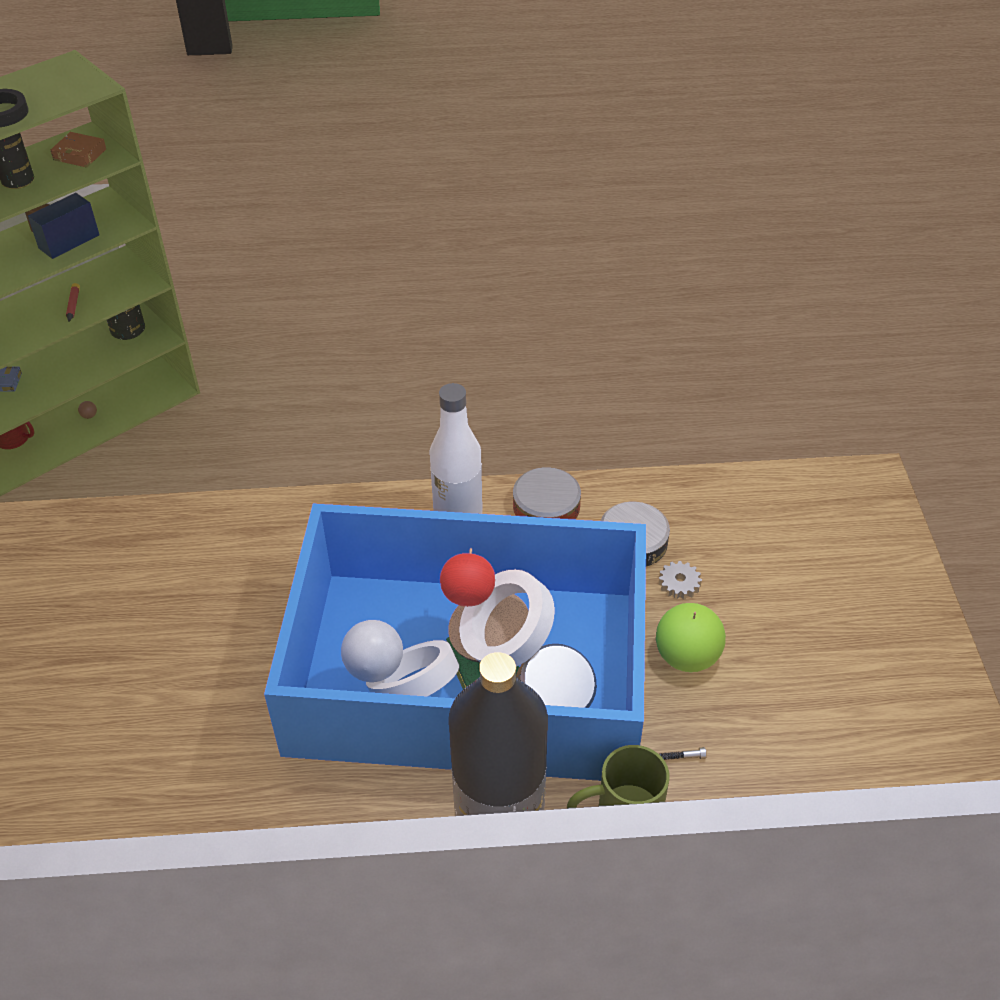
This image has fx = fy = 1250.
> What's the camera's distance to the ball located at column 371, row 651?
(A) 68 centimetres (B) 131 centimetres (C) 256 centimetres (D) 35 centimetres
B
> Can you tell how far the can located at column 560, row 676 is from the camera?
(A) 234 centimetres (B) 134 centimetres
B
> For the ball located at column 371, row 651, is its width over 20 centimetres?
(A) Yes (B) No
B
